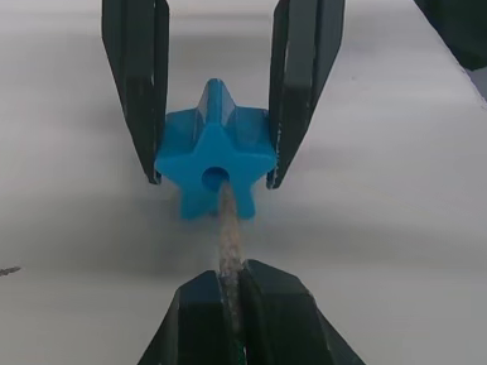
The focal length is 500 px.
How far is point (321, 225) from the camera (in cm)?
14.3
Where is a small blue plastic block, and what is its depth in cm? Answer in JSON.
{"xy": [215, 144], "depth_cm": 12.4}
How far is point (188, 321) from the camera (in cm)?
7.3
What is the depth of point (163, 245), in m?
0.138
